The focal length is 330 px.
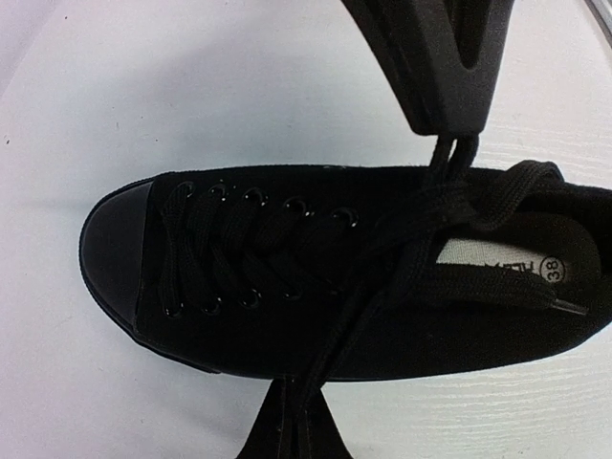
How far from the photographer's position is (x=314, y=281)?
9.8 centimetres

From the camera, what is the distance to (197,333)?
0.382 feet

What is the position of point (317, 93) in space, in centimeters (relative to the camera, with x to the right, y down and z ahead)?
(1.2, -7.4, 17.6)

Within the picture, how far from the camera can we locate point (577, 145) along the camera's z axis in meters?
0.132

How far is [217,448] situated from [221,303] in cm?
8.6

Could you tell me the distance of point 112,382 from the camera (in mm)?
155

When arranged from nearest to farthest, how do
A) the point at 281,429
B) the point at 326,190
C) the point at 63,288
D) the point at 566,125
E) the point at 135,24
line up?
the point at 281,429, the point at 326,190, the point at 566,125, the point at 63,288, the point at 135,24

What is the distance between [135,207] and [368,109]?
5.00 inches

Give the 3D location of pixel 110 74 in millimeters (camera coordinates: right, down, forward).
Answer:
(-167, -133, 237)

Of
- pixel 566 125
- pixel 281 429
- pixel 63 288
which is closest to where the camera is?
pixel 281 429

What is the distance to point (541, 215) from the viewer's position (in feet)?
0.346

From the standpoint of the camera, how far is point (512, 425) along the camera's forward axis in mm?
106

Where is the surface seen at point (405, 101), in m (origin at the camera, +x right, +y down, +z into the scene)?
(0.023, -0.026, 0.064)

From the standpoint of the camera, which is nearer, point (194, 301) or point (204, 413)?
point (194, 301)

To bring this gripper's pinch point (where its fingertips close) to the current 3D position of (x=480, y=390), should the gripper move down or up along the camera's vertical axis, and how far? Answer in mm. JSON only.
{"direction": "down", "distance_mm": 22}

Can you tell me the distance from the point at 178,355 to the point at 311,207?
0.268ft

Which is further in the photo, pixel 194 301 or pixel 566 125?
pixel 566 125

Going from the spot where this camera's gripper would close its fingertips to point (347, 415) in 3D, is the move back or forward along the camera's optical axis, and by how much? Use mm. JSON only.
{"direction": "forward", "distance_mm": 32}

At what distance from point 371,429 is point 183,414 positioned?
0.094 m

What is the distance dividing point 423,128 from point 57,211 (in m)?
0.253

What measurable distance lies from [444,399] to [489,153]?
0.393 feet

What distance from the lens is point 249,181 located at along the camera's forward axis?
0.383 ft

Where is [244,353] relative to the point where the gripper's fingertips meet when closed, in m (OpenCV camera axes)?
(-0.020, -0.004, 0.019)

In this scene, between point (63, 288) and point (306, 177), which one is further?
point (63, 288)

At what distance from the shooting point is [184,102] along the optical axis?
0.653 feet

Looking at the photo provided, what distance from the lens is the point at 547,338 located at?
8.3 cm

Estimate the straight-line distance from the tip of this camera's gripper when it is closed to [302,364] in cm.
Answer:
1.5
